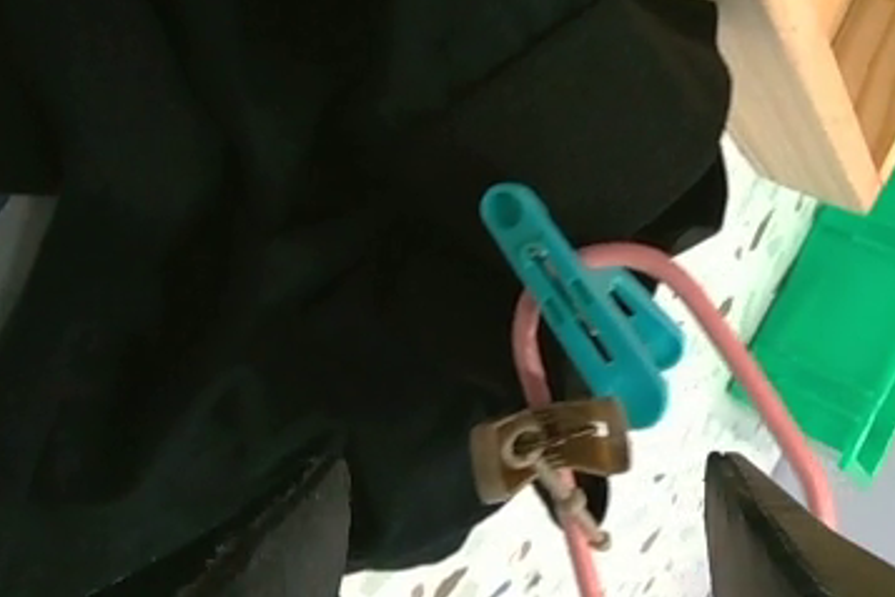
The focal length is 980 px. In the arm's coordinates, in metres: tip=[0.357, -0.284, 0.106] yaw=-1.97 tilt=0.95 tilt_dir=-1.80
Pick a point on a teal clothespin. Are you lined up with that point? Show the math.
Teal clothespin: pixel (585, 302)
Where the gripper would land if it went straight down: (213, 286)
Gap right in the image ≈ 0.029 m
Gap up in the image ≈ 0.009 m
Image right, in the arm's axes = (cos(yaw), sin(yaw)) = (cos(-1.97), sin(-1.97)) = (-0.389, -0.921)
Image up, in the arm's axes = (-sin(yaw), cos(yaw)) = (0.921, -0.389)
Move = gap right × image right + gap up × image up = 0.029 × (-0.389, -0.921) + 0.009 × (0.921, -0.389) = (-0.003, -0.030) m
New position = tip + move = (0.357, -0.284) + (-0.003, -0.030) = (0.354, -0.314) m
Distance to move = √((-0.003)² + (-0.030)²) = 0.030 m
Lined up (within 0.02 m)? 0.030 ≥ 0.02, so no
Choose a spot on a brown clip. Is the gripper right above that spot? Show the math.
Brown clip: pixel (557, 445)
Where the gripper would land if it went straight down: (213, 286)
Gap right in the image ≈ 0.014 m
Gap up in the image ≈ -0.009 m
Image right, in the arm's axes = (cos(yaw), sin(yaw)) = (cos(-1.97), sin(-1.97)) = (-0.389, -0.921)
Image up, in the arm's axes = (-sin(yaw), cos(yaw)) = (0.921, -0.389)
Move = gap right × image right + gap up × image up = 0.014 × (-0.389, -0.921) + (-0.009) × (0.921, -0.389) = (-0.014, -0.009) m
New position = tip + move = (0.357, -0.284) + (-0.014, -0.009) = (0.343, -0.293) m
Distance to move = √((-0.014)² + (-0.009)²) = 0.017 m
Lined up (within 0.02 m)? 0.017 < 0.02, so yes
